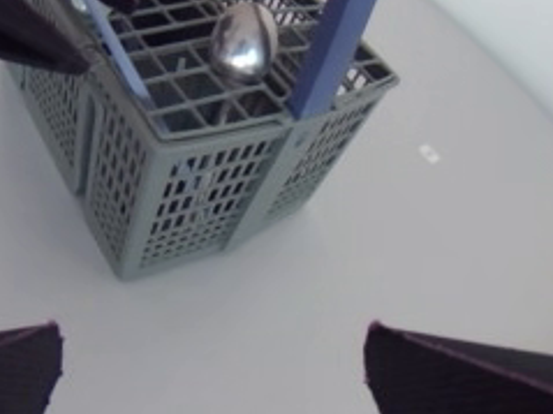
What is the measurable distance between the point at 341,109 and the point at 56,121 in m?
0.15

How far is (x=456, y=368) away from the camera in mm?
72

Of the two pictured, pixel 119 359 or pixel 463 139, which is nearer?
pixel 119 359

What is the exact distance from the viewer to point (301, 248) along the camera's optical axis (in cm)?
33.5

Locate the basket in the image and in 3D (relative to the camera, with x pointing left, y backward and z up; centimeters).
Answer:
(193, 114), at (3.2, -20.1, 3.6)

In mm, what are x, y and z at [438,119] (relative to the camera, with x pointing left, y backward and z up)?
(-156, -482, 83)

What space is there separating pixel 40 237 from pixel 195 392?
12.0cm

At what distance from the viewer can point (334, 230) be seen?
35.4 centimetres

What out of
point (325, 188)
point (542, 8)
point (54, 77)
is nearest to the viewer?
point (54, 77)

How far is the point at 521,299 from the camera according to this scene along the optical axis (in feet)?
1.26

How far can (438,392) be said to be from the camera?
0.08 m

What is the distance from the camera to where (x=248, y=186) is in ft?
0.81

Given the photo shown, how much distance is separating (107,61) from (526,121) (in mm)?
510

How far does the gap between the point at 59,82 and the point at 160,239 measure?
97mm

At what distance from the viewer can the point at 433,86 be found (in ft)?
1.69

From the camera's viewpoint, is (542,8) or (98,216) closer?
(98,216)

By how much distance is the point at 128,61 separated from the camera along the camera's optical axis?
7.70 inches

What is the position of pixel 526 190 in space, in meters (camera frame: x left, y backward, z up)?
(-0.244, -0.473, 0.015)
